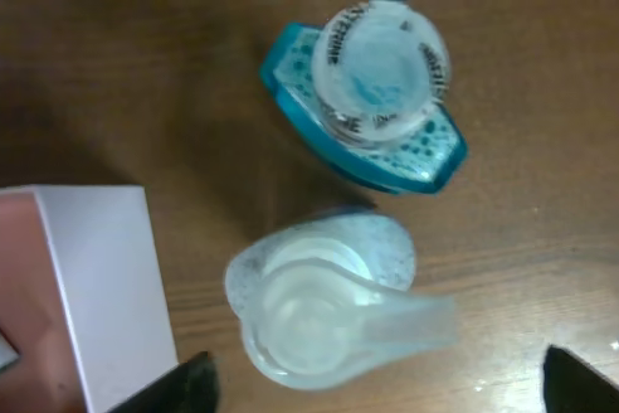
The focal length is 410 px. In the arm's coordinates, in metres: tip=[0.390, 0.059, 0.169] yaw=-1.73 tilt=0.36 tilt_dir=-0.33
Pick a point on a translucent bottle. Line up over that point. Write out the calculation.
Translucent bottle: at (325, 309)
Spot straight below the gripper: (361, 356)
Error right in the picture ≈ -0.010 m
Error up in the picture ≈ 0.012 m
Picture right, in the arm's axes = (cos(yaw), sin(yaw)) = (cos(-1.73), sin(-1.73)) = (-0.159, -0.987)
Picture up, in the arm's axes = (-sin(yaw), cos(yaw)) = (0.987, -0.159)
Move = error right * picture right + error up * picture up = -0.010 * (-0.159, -0.987) + 0.012 * (0.987, -0.159) = (0.013, 0.008) m
Goal = tip + move = (0.390, 0.059) + (0.013, 0.008) = (0.403, 0.067) m
Length of the move = sqrt(0.013^2 + 0.008^2) = 0.015 m
Lined up before the move (within 0.02 m)? 0.015 < 0.02, so yes
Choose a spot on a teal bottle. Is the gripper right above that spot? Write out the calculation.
Teal bottle: at (371, 93)
Spot straight below the gripper: (361, 356)
Error right in the picture ≈ 0.001 m
Error up in the picture ≈ 0.065 m
Picture right, in the arm's axes = (cos(yaw), sin(yaw)) = (cos(-1.73), sin(-1.73)) = (-0.159, -0.987)
Picture up, in the arm's axes = (-sin(yaw), cos(yaw)) = (0.987, -0.159)
Move = error right * picture right + error up * picture up = 0.001 * (-0.159, -0.987) + 0.065 * (0.987, -0.159) = (0.064, -0.011) m
Goal = tip + move = (0.390, 0.059) + (0.064, -0.011) = (0.454, 0.048) m
Length of the move = sqrt(0.064^2 + (-0.011)^2) = 0.065 m
Lined up (within 0.02 m)? 0.065 >= 0.02, so no
